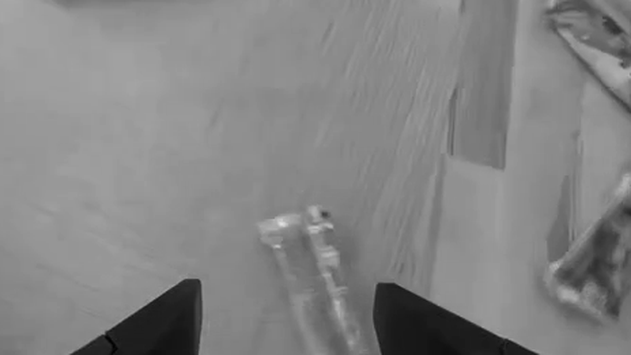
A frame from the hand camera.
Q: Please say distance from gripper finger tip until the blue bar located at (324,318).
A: Approximately 5.2 in.
